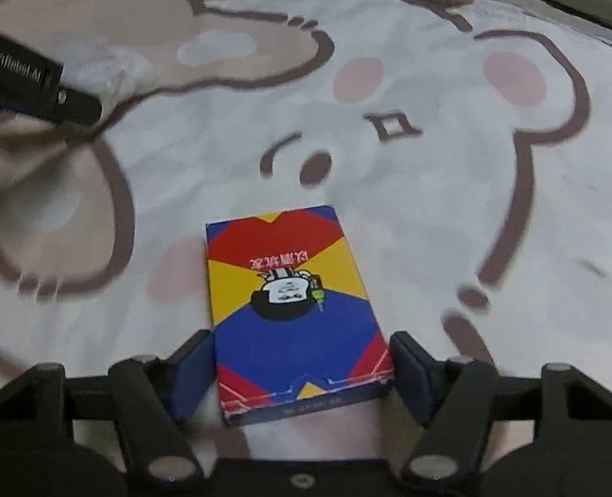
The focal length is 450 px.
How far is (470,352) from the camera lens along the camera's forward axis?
16.7 cm

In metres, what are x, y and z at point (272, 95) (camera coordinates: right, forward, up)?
(-0.021, 0.272, 0.097)

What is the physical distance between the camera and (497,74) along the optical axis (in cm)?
25.9

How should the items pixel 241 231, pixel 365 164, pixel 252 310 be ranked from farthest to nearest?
1. pixel 365 164
2. pixel 241 231
3. pixel 252 310

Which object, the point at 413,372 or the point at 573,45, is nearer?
the point at 413,372

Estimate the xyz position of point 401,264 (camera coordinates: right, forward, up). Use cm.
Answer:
(4.3, 19.5, -0.7)

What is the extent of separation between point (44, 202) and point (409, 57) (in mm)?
250

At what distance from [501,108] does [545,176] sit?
0.055 metres

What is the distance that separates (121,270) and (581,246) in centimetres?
22.5

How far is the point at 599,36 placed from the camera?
346mm

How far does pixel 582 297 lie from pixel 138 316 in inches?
7.87

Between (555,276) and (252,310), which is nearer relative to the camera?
(252,310)

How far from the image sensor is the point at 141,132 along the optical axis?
257 mm

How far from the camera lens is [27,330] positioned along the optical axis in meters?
0.176

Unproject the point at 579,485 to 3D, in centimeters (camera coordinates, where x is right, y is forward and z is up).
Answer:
(3.8, 4.7, -3.4)

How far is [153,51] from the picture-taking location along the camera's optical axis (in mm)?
309

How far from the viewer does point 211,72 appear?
0.951 ft

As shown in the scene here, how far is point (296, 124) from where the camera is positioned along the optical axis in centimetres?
25.7

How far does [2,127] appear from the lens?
0.828ft

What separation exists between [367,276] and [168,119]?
162 mm

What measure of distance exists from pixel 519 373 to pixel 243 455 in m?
0.111

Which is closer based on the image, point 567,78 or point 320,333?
point 320,333

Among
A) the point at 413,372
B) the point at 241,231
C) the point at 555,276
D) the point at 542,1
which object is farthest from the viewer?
the point at 542,1
